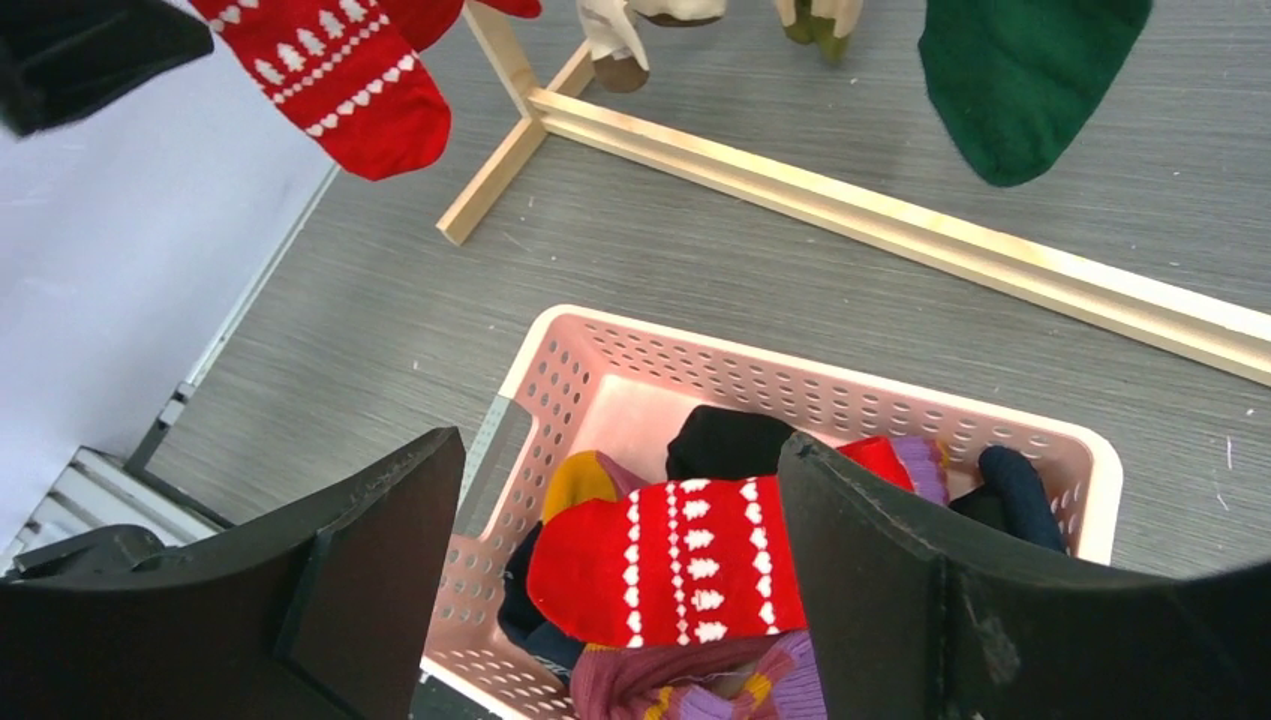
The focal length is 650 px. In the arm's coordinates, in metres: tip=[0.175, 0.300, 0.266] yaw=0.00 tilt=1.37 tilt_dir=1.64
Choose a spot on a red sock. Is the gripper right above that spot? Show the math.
Red sock: pixel (372, 89)
Where the gripper would land: (754, 580)
Offset right in the image ≈ -0.164 m
Offset up in the image ≈ 0.249 m
Image right, in the arm's axes = (cos(yaw), sin(yaw)) = (cos(0.00), sin(0.00)) = (1.000, 0.000)
Image up, in the arm's axes = (-sin(yaw), cos(yaw)) = (0.000, 1.000)
Move = offset right × image right + offset up × image up = -0.164 × (1.000, 0.000) + 0.249 × (0.000, 1.000) = (-0.164, 0.249) m
Goal = tip + move = (0.175, 0.300) + (-0.164, 0.249) = (0.011, 0.549) m
Length of the move = √((-0.164)² + 0.249²) = 0.298 m
Lined up (within 0.02 m)? 0.298 ≥ 0.02, so no
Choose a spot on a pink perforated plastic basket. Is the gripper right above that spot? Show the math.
Pink perforated plastic basket: pixel (610, 375)
Where the gripper would land: (754, 580)
Offset right in the image ≈ -0.094 m
Offset up in the image ≈ 0.150 m
Image right, in the arm's axes = (cos(yaw), sin(yaw)) = (cos(0.00), sin(0.00)) = (1.000, 0.000)
Image up, in the arm's axes = (-sin(yaw), cos(yaw)) = (0.000, 1.000)
Move = offset right × image right + offset up × image up = -0.094 × (1.000, 0.000) + 0.150 × (0.000, 1.000) = (-0.094, 0.150) m
Goal = tip + move = (0.175, 0.300) + (-0.094, 0.150) = (0.081, 0.450) m
Length of the move = √((-0.094)² + 0.150²) = 0.177 m
Lined up (within 0.02 m)? 0.177 ≥ 0.02, so no
